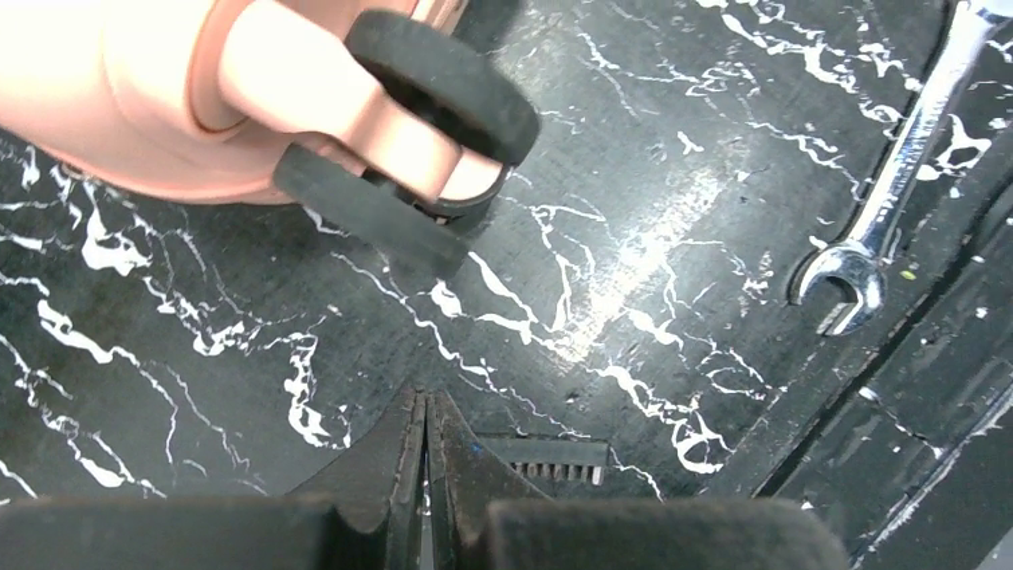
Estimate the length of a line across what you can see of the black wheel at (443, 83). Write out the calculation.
True span ≈ 2.0 cm
Edges: (421, 117), (468, 47)
Span in the image = sqrt((468 - 421)^2 + (117 - 47)^2) = 84 px
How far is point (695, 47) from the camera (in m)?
0.32
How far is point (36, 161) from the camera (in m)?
0.33
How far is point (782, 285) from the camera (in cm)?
32.5
